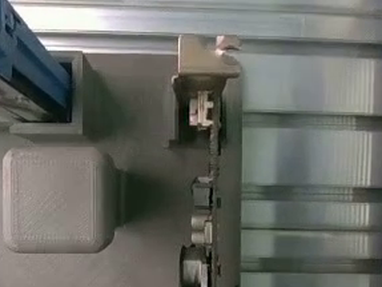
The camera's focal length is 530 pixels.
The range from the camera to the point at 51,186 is 0.14 m.
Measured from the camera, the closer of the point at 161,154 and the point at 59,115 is the point at 59,115.
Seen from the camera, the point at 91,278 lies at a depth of 0.28 m.
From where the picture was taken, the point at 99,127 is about 0.28 m away.
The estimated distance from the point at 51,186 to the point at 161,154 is 0.14 m.
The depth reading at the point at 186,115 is 0.25 m.
